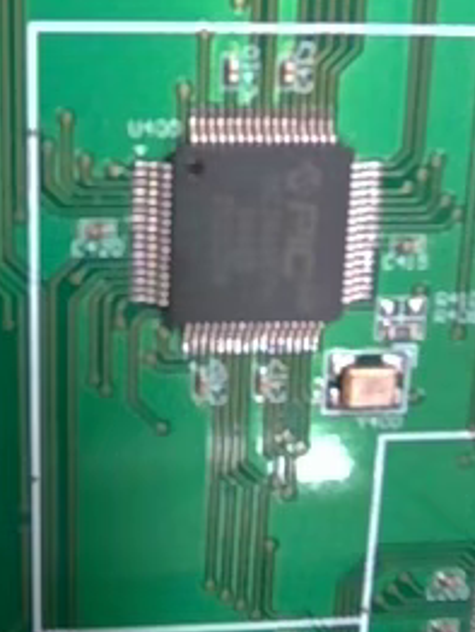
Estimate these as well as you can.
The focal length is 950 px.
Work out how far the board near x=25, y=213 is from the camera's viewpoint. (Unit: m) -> 0.05
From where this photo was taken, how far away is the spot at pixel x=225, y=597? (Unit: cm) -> 6
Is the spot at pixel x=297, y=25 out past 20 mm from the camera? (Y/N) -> Y.
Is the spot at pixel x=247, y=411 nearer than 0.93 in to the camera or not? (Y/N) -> N.
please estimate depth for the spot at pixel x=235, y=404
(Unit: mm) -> 56
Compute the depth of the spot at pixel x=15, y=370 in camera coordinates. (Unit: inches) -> 2
